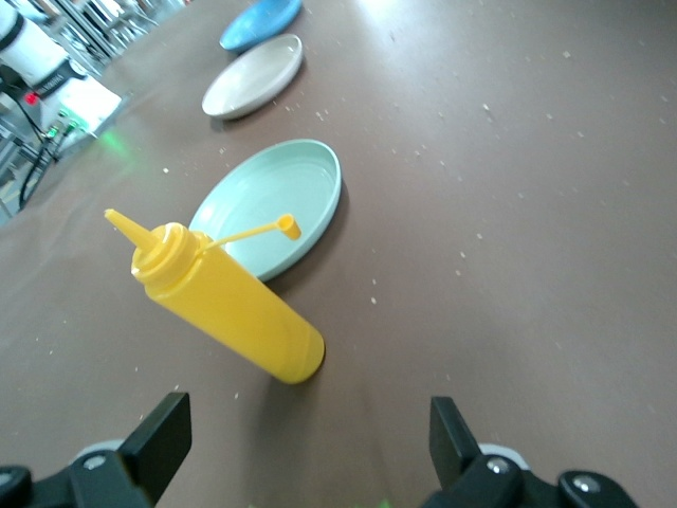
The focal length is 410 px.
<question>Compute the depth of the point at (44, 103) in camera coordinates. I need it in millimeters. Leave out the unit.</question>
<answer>991</answer>
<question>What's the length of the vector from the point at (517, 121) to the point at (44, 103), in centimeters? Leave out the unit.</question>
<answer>111.1</answer>
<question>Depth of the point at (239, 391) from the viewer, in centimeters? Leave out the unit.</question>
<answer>33.6</answer>
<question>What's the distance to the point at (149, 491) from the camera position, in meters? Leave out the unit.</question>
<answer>0.117</answer>
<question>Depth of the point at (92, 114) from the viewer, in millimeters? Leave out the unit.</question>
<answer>1011</answer>
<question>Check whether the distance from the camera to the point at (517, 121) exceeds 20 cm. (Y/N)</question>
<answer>Y</answer>
